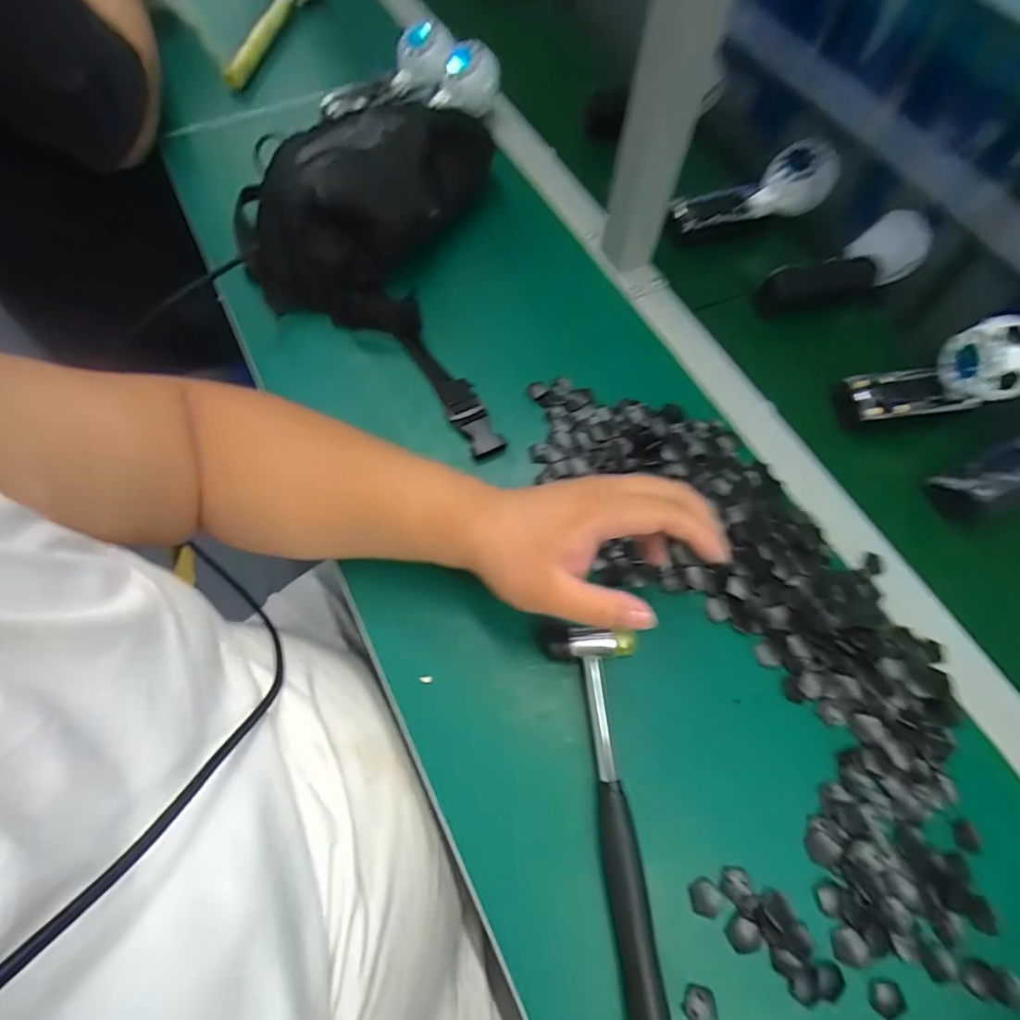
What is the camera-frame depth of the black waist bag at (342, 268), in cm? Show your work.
Edge pixels: (476, 117), (476, 459)
True size parallel to the image plane ≈ 30.8 cm
Apparent size = 459 - 117 = 342 px
Focal length ≈ 540 px
Depth = focal length × true size / apparent size = 540 × 30.8 / 342 = 48.6 cm
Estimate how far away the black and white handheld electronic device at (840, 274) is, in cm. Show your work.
Edge pixels: (761, 314), (931, 227)
True size parallel to the image plane ≈ 18.4 cm
Apparent size = √((931 - 761)² + (314 - 227)²) = 191 px
Depth = focal length × true size / apparent size = 540 × 18.4 / 191 = 52.0 cm
